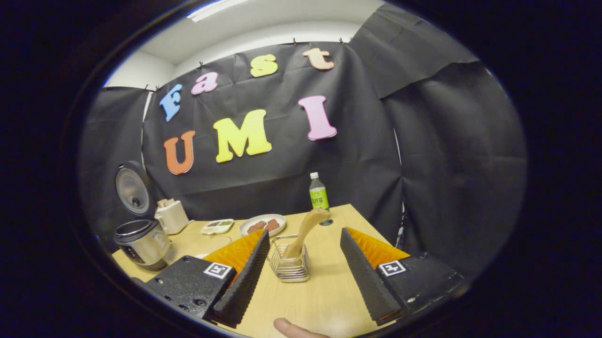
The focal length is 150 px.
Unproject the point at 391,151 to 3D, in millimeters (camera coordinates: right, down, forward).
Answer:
(535, -139, 775)

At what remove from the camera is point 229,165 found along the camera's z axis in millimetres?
805

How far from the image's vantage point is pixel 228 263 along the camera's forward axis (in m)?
0.077

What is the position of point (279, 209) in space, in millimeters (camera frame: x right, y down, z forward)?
(-121, 235, 813)

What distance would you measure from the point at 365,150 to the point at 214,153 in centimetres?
88.7

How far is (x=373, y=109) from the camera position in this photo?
0.767 metres

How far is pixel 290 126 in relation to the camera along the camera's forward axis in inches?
31.25

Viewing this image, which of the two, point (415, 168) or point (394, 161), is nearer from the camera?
point (415, 168)

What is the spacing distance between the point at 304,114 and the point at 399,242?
1.171m

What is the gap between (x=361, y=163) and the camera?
2.621 feet

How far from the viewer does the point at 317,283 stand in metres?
0.224

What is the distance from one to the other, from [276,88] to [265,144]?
422 millimetres

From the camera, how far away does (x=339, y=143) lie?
0.795 m

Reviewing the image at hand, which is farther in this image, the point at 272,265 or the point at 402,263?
the point at 272,265

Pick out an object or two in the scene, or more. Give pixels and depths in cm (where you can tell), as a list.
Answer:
- white appliance (171, 215)
- cooker (140, 242)
- wooden spoon (306, 228): 23.9 cm
- white plate (263, 224): 59.8 cm
- green bottle (319, 194): 53.4 cm
- small tray (217, 227): 59.5 cm

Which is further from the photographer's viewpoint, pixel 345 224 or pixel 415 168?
pixel 415 168

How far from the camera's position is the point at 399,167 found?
0.777 meters

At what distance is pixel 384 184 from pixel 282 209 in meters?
0.613
